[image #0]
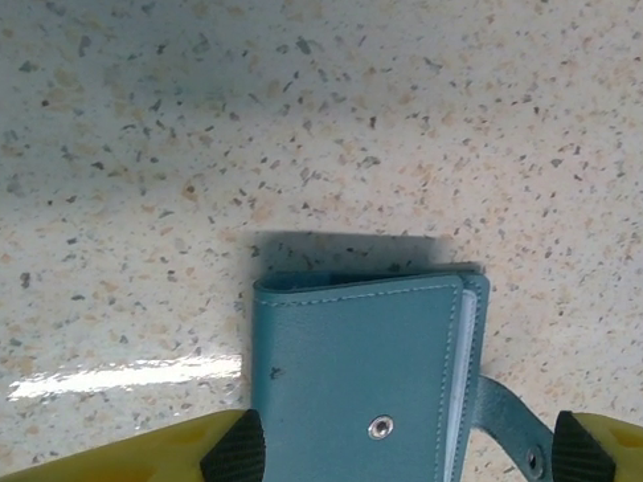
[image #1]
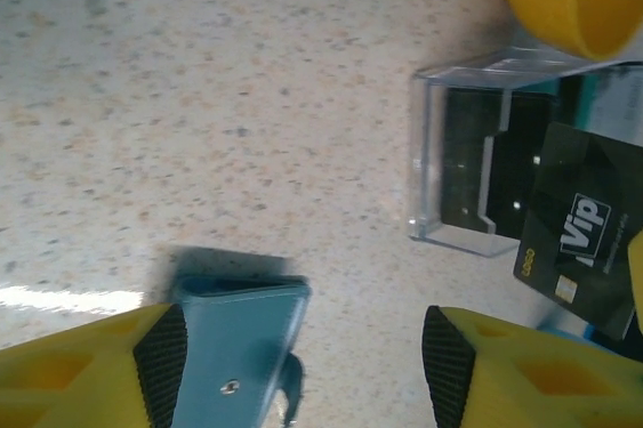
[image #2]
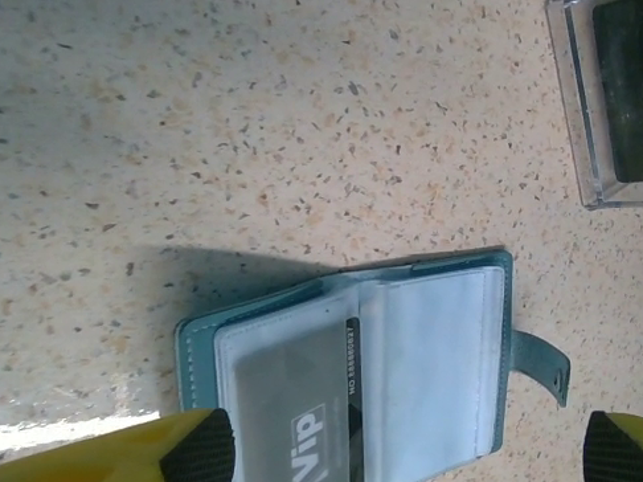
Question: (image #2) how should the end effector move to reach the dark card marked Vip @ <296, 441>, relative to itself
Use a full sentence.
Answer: The arm brings its fingertips to the dark card marked Vip @ <296, 441> by translating the gripper 0.039m to the left, 0.067m down and 0.059m forward.

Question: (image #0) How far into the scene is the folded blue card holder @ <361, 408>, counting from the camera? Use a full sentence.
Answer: From the lens, the folded blue card holder @ <361, 408> is about 0.163m away.

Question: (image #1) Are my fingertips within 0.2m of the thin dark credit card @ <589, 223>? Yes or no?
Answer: yes

